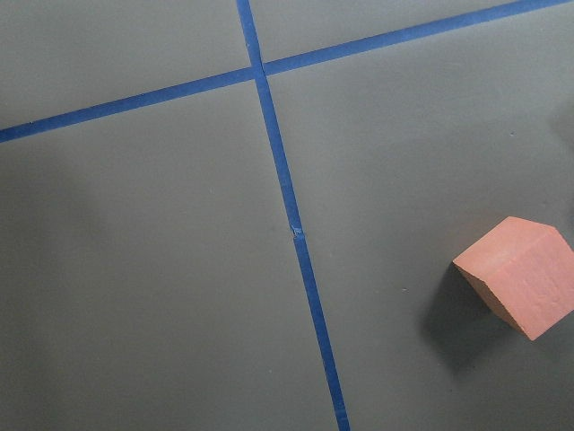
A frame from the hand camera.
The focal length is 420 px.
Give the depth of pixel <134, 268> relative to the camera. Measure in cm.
Approximately 35.4cm.
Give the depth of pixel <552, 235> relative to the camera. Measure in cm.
Approximately 29.2cm.
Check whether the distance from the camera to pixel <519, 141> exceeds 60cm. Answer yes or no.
No.
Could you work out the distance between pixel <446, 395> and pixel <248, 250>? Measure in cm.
Approximately 21.7cm.
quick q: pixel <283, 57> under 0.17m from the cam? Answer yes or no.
No.
